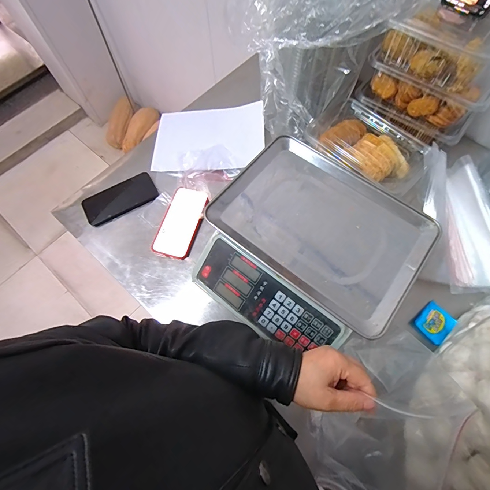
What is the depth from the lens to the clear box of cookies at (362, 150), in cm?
62.2
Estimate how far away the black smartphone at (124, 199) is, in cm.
64.1
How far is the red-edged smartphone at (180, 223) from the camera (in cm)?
60.4
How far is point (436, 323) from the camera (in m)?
0.52
